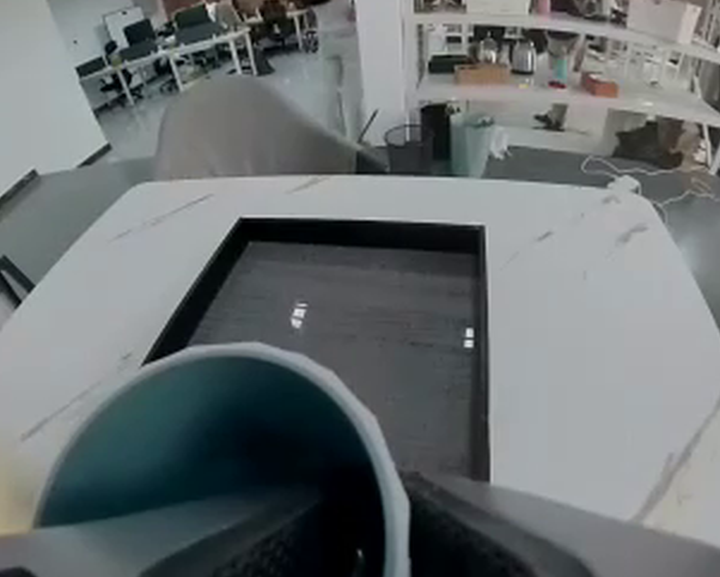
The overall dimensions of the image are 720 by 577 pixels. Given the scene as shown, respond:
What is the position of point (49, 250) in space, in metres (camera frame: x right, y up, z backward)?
(-2.203, 0.279, -2.093)

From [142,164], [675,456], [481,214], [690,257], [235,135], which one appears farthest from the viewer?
[142,164]

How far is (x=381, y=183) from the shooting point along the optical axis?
16.11 inches

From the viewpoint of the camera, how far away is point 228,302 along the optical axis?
284 millimetres

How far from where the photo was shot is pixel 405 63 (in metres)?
1.737

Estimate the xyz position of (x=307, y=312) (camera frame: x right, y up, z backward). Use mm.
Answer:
(-40, -18, -271)

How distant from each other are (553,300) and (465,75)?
208.9 cm

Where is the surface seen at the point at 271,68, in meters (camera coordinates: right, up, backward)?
(-1.379, 3.419, -5.029)

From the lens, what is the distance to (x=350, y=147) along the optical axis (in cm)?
73.5

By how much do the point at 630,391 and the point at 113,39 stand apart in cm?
776.5

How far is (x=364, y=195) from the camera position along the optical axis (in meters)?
0.392

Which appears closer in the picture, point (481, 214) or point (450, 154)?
point (481, 214)

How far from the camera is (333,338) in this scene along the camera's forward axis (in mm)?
253

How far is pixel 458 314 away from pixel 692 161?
263.0 cm

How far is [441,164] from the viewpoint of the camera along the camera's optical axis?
72.01 inches

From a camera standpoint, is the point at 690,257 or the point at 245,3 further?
the point at 245,3

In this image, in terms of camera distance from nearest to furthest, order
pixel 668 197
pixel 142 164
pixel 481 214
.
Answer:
pixel 481 214, pixel 668 197, pixel 142 164

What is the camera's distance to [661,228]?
1.000ft

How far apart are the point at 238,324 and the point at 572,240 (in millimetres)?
306

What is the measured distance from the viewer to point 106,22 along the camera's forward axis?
180.03 inches

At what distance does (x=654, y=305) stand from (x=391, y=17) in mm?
1889

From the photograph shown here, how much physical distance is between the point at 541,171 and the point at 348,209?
1.783 meters

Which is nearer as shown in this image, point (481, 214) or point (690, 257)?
point (481, 214)
